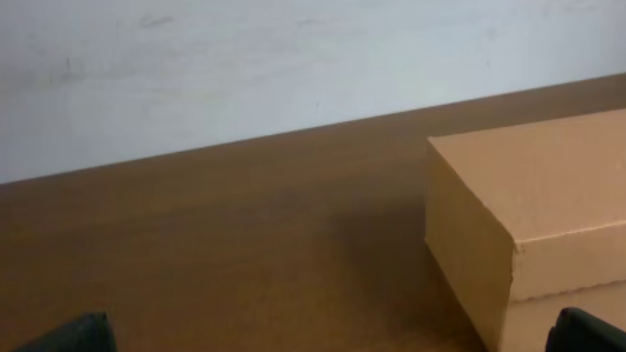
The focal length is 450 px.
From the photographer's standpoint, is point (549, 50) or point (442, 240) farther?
point (549, 50)

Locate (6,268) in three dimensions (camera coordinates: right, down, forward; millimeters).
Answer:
(-285, 86, 431)

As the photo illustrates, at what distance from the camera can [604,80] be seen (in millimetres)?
698

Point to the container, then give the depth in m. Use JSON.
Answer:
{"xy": [607, 224], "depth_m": 0.231}

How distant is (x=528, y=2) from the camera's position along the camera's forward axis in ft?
2.067

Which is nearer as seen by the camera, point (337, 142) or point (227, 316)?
point (227, 316)

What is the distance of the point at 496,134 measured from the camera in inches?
13.32

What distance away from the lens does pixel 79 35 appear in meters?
0.537

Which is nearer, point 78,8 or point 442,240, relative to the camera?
point 442,240

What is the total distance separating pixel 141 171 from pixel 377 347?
15.83 inches

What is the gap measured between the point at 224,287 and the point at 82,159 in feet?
1.131

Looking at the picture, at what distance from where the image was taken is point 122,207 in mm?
508

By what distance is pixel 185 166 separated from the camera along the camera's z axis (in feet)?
1.910

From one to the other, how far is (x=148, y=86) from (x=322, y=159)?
240 mm

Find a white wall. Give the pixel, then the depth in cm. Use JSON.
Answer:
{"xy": [241, 21], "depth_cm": 56.6}

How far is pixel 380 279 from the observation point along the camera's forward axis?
14.18 inches

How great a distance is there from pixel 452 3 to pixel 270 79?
273 millimetres

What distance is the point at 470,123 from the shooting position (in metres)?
0.607

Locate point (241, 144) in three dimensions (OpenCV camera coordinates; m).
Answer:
(-0.098, -0.044, 0.625)
